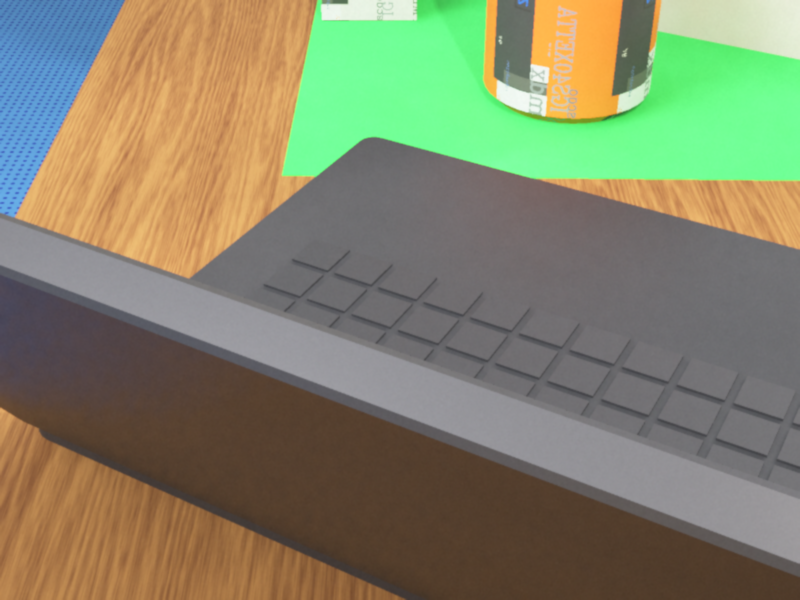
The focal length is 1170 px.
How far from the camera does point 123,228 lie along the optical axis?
0.49m

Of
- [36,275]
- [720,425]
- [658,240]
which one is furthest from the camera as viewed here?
[658,240]

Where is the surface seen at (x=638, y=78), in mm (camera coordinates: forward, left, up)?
(556, -114, 106)

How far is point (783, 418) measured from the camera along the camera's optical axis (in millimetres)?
371

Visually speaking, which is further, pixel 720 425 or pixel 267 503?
pixel 720 425

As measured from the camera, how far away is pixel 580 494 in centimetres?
12.1

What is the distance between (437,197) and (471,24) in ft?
0.69

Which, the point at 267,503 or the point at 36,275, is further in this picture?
the point at 267,503

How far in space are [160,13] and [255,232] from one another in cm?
26.8

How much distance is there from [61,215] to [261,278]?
11.3 cm

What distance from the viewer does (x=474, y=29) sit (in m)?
0.66

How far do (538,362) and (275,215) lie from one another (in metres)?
0.14

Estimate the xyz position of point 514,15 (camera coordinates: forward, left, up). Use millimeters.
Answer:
(539, -53, 131)

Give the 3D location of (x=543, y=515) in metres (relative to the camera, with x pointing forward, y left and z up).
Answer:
(0.140, -0.017, -0.026)

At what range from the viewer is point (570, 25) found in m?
0.53

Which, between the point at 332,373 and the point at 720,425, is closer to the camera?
the point at 332,373

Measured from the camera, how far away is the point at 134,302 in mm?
144

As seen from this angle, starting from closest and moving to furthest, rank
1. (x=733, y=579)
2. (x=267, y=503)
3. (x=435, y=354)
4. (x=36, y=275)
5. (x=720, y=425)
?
(x=733, y=579), (x=36, y=275), (x=267, y=503), (x=720, y=425), (x=435, y=354)

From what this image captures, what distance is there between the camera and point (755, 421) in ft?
1.21

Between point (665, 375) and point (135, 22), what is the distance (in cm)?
40.9

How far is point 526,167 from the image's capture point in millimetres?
528

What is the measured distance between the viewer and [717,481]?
0.382 feet

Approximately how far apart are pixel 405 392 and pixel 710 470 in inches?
1.32
